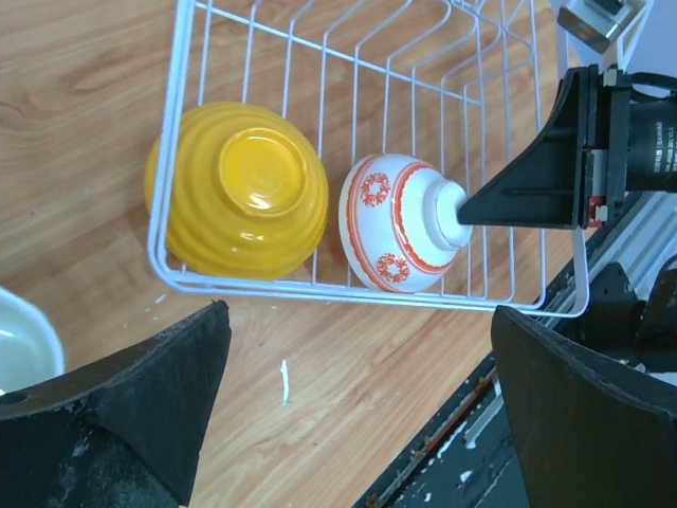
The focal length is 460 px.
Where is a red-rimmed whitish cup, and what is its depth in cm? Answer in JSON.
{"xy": [404, 235], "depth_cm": 32.4}
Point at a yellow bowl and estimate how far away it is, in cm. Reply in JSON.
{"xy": [249, 201], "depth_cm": 26.9}
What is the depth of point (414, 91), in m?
0.442
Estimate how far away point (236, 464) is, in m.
0.313
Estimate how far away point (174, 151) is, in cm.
22.2
